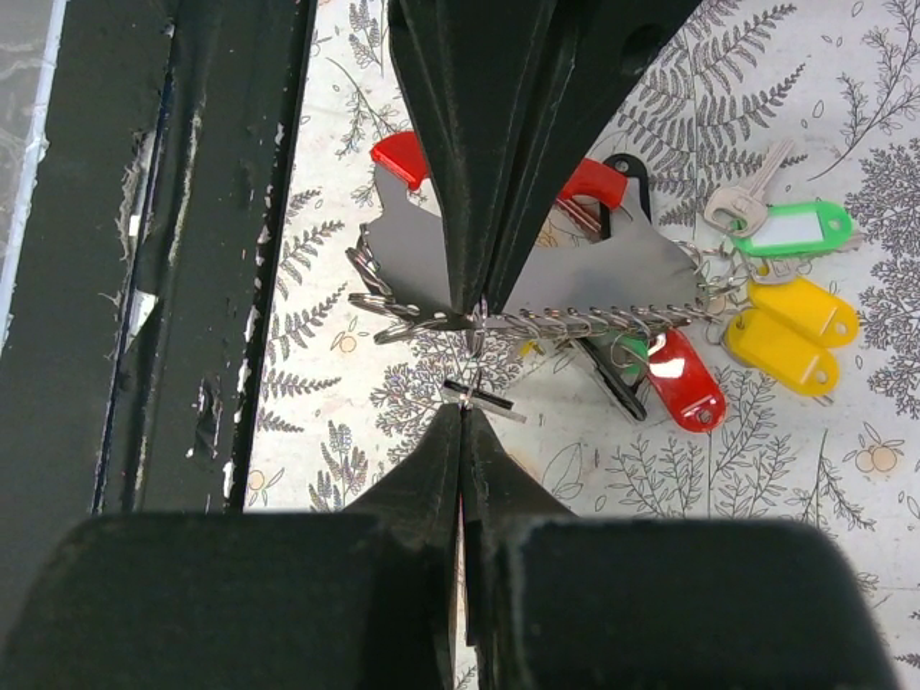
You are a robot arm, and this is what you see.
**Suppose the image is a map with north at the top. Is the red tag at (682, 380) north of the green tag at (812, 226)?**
no

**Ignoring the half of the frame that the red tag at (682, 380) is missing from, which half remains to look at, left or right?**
right

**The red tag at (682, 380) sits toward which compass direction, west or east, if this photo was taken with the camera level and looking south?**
west

